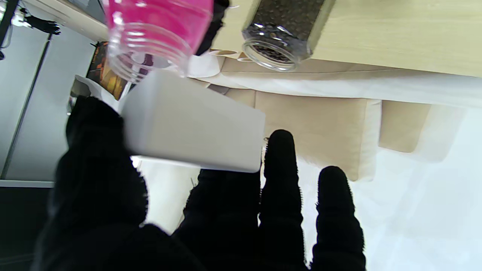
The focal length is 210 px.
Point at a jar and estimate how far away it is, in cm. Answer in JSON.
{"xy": [285, 23], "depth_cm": 27.1}
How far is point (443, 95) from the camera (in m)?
0.412
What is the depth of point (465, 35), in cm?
30.2
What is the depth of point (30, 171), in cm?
227.8
